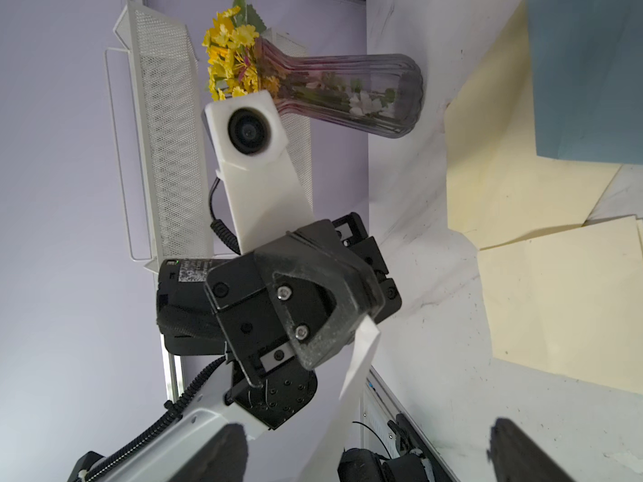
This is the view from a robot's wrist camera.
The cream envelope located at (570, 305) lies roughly 8 inches from the fingertips.
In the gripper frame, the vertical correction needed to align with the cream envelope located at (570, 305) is 2 inches down.
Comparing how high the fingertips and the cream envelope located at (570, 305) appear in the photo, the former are lower.
